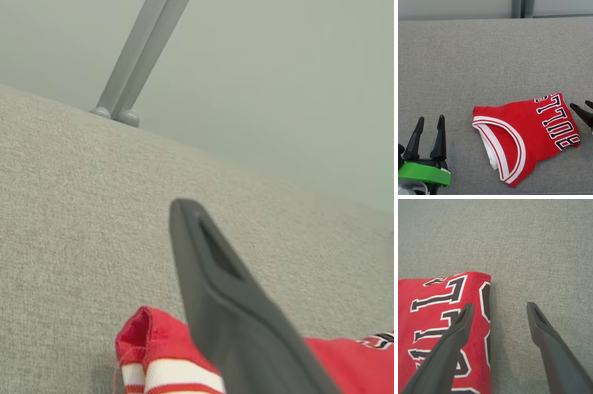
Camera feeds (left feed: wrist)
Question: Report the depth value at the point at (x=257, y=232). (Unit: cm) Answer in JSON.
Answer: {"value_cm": 40.4}

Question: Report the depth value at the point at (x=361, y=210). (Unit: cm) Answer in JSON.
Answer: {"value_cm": 60.4}

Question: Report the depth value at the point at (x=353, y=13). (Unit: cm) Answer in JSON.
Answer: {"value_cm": 83.8}

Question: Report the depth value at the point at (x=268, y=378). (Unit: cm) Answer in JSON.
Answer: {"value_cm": 7.4}

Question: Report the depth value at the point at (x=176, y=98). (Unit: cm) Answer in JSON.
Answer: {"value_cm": 83.0}

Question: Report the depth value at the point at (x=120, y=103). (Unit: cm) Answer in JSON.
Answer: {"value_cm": 79.2}

